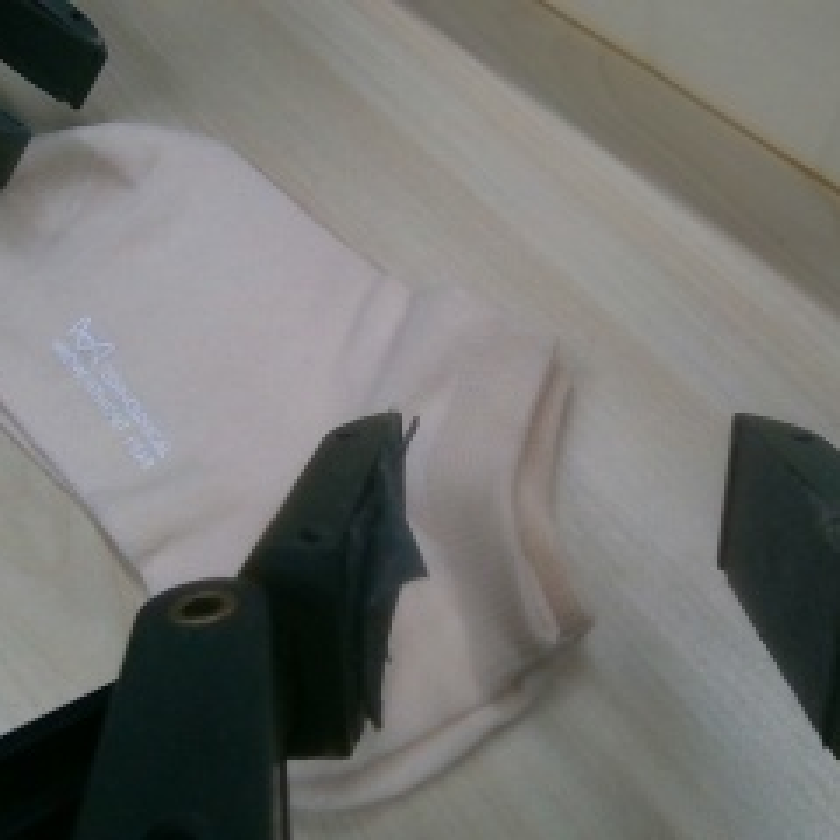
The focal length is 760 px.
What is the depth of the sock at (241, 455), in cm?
16.5
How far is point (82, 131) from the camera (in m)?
0.21
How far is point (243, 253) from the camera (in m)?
0.19
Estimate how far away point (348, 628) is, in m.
0.07
